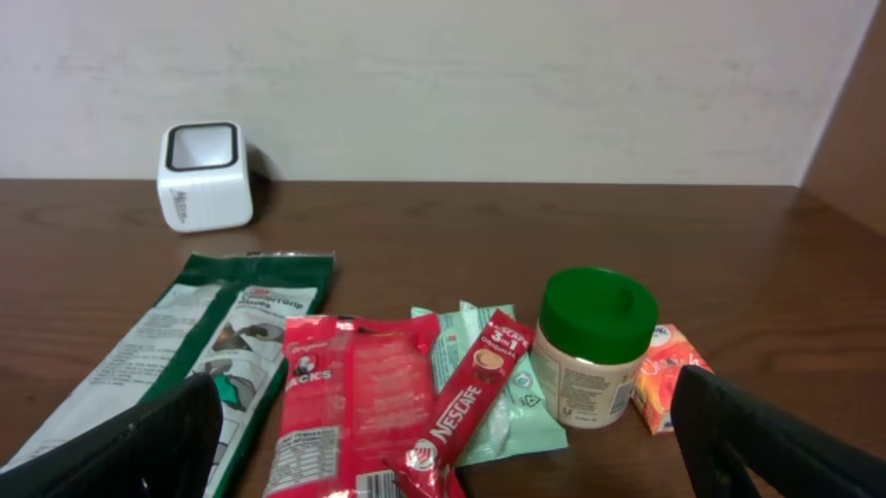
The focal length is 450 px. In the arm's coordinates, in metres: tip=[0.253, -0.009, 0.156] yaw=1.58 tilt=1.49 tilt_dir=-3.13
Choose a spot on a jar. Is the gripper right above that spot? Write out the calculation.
Jar: pixel (595, 347)
Where the gripper would land: below the image
Offset right in the image ≈ 0.086 m
Offset up in the image ≈ 0.123 m
Image right, in the arm's axes = (cos(yaw), sin(yaw)) = (cos(1.58), sin(1.58)) = (-0.009, 1.000)
Image up, in the arm's axes = (-sin(yaw), cos(yaw)) = (-1.000, -0.009)
Move = offset right · image right + offset up · image up = 0.086 · (-0.009, 1.000) + 0.123 · (-1.000, -0.009) = (-0.124, 0.085) m
New position = tip + move = (0.253, -0.009) + (-0.124, 0.085) = (0.129, 0.076) m
Distance to move = √((-0.124)² + 0.085²) = 0.150 m
Lined up (within 0.02 m)? 0.150 ≥ 0.02, so no
